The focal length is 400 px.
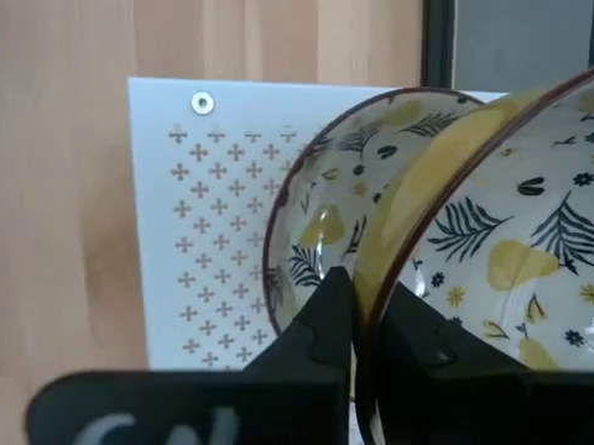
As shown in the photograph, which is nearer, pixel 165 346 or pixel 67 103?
pixel 165 346

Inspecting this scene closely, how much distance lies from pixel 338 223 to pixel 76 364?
288 mm

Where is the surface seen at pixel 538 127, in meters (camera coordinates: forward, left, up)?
(0.115, -0.070, 0.028)

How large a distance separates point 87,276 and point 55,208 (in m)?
0.06

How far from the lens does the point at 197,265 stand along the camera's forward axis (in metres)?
0.20

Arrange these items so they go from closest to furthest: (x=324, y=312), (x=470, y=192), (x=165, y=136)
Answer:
1. (x=324, y=312)
2. (x=470, y=192)
3. (x=165, y=136)

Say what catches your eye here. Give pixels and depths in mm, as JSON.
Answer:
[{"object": "patterned bowl", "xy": [585, 247], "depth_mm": 141}, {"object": "white perforated stand", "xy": [194, 235], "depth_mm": 199}]

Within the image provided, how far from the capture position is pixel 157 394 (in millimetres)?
36

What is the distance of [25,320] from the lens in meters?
0.32

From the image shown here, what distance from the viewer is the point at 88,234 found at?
32.9 cm

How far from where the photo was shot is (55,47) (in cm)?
30.6

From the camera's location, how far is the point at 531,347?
0.14m

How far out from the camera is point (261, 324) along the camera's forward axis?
8.45 inches

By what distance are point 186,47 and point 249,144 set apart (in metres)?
0.18

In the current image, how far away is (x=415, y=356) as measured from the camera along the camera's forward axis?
61 millimetres

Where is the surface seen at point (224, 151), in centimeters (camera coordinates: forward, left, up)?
(19.7, 3.5, 3.4)

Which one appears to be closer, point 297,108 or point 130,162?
point 297,108

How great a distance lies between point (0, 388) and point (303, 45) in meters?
0.38
